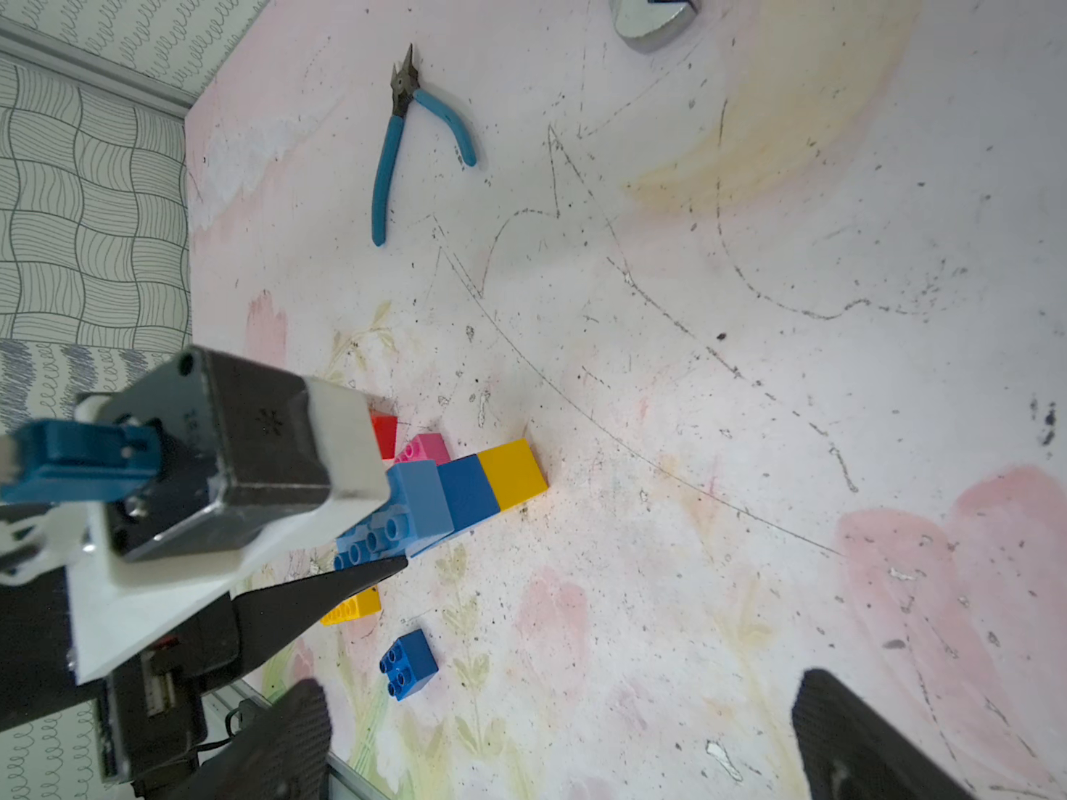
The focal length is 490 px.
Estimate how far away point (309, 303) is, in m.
0.464
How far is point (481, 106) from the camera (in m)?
0.311
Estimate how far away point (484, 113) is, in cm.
31.0
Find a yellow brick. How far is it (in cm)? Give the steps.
Location: (511, 466)
Endpoints: (501, 446), (525, 500)
Size in pixels = √((525 − 501)² + (500 − 446)²) = 59 px
True size ≈ 3.1 cm
Distance from the camera = focal length × true size / size in pixels = 490 × 3.1 / 59 = 25.7 cm
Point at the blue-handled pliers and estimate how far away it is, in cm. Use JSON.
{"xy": [410, 92], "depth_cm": 34.4}
